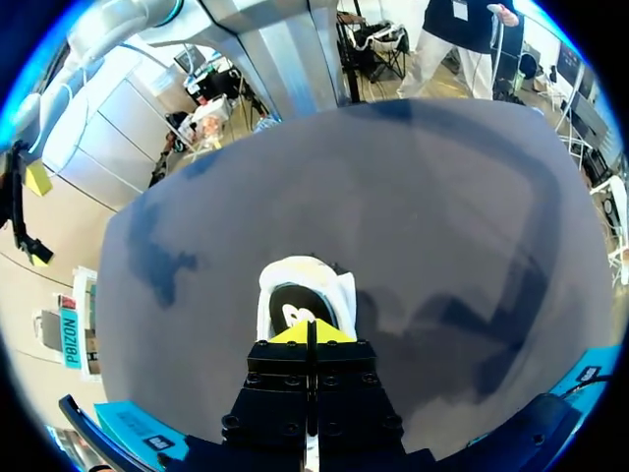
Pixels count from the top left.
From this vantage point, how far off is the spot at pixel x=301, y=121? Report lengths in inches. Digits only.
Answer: 15.0
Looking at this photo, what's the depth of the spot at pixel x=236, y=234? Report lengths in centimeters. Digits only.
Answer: 32.3
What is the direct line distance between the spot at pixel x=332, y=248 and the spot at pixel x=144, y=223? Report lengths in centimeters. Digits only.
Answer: 50.7
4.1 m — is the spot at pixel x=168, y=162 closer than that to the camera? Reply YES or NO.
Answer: YES
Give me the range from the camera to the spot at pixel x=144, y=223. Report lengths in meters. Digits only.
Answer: 0.426
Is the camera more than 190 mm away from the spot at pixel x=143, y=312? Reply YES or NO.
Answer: YES
